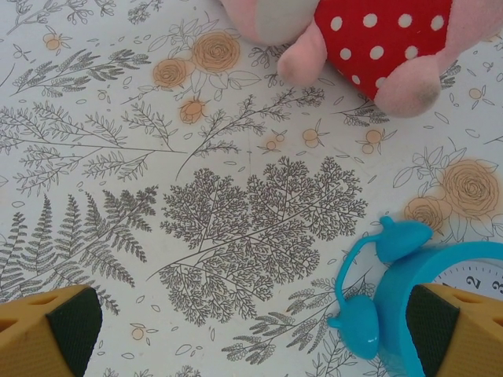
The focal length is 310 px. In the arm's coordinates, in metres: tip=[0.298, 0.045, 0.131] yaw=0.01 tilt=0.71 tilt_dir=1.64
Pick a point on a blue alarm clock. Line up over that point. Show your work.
Blue alarm clock: at (372, 327)
Spot straight below the gripper: (262, 281)
Gap right in the image ≈ 0.064 m
Gap up in the image ≈ -0.026 m
Image right, in the arm's axes = (cos(yaw), sin(yaw)) = (cos(0.01), sin(0.01)) = (1.000, 0.010)
Image up, in the arm's axes = (-sin(yaw), cos(yaw)) = (-0.010, 1.000)
Move = gap right × image right + gap up × image up = 0.064 × (1.000, 0.010) + (-0.026) × (-0.010, 1.000) = (0.064, -0.025) m
Goal = tip + move = (0.298, 0.045) + (0.064, -0.025) = (0.362, 0.020) m
Distance to move = √(0.064² + (-0.025)²) = 0.069 m
Lined up before the move (within 0.02 m)? 0.069 ≥ 0.02, so no
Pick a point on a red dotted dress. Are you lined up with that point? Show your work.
Red dotted dress: at (371, 35)
Spot straight below the gripper: (262, 281)
Gap right in the image ≈ 0.070 m
Gap up in the image ≈ 0.149 m
Image right, in the arm's axes = (cos(yaw), sin(yaw)) = (cos(0.01), sin(0.01)) = (1.000, 0.010)
Image up, in the arm's axes = (-sin(yaw), cos(yaw)) = (-0.010, 1.000)
Move = gap right × image right + gap up × image up = 0.070 × (1.000, 0.010) + 0.149 × (-0.010, 1.000) = (0.069, 0.150) m
Goal = tip + move = (0.298, 0.045) + (0.069, 0.150) = (0.367, 0.195) m
Distance to move = √(0.069² + 0.150²) = 0.165 m
Lined up (within 0.02 m)? 0.165 ≥ 0.02, so no
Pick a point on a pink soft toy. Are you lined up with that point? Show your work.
Pink soft toy: at (391, 46)
Spot straight below the gripper: (262, 281)
Gap right in the image ≈ 0.082 m
Gap up in the image ≈ 0.141 m
Image right, in the arm's axes = (cos(yaw), sin(yaw)) = (cos(0.01), sin(0.01)) = (1.000, 0.010)
Image up, in the arm's axes = (-sin(yaw), cos(yaw)) = (-0.010, 1.000)
Move = gap right × image right + gap up × image up = 0.082 × (1.000, 0.010) + 0.141 × (-0.010, 1.000) = (0.081, 0.142) m
Goal = tip + move = (0.298, 0.045) + (0.081, 0.142) = (0.379, 0.187) m
Distance to move = √(0.081² + 0.142²) = 0.163 m
Lined up (within 0.02 m)? 0.163 ≥ 0.02, so no
